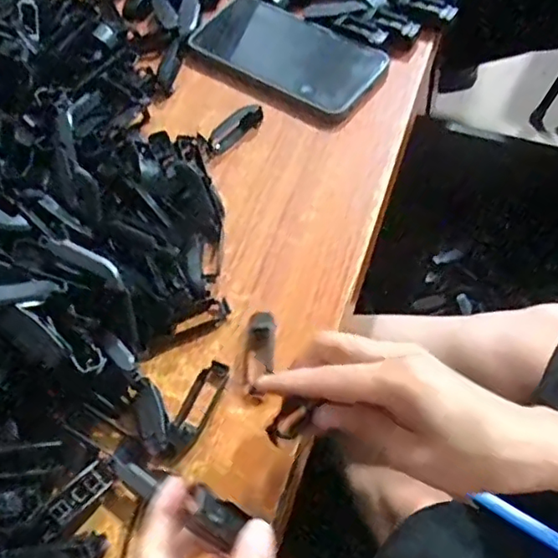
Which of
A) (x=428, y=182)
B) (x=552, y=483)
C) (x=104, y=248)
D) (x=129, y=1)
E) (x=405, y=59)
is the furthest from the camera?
(x=428, y=182)

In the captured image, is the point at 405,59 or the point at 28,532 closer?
the point at 28,532

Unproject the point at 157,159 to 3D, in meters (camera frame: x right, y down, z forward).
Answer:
(-0.089, -0.088, 0.437)

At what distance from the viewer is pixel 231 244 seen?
41.9cm

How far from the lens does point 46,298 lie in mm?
332

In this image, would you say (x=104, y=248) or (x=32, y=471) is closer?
(x=32, y=471)

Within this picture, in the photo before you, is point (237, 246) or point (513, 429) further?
point (237, 246)

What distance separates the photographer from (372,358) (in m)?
0.292

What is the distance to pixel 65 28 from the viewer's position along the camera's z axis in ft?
1.698

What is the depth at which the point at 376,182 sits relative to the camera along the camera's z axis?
1.420 ft

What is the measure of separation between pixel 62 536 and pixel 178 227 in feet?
0.653

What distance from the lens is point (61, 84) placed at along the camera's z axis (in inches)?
18.40

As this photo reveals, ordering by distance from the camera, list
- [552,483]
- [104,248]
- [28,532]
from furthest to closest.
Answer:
[104,248], [28,532], [552,483]

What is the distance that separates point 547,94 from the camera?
1.154m

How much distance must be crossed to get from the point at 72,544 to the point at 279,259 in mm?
215

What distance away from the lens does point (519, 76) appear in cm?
114.8

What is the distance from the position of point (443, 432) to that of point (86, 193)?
0.862ft

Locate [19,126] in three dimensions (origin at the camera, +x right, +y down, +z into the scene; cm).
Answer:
(-18.5, -10.8, 42.5)

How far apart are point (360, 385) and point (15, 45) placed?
0.383m

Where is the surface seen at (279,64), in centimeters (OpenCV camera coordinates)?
(0.1, -17.5, 49.2)

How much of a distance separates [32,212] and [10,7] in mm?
248

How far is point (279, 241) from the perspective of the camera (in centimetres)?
42.1

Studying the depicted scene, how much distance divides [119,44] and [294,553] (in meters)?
0.443
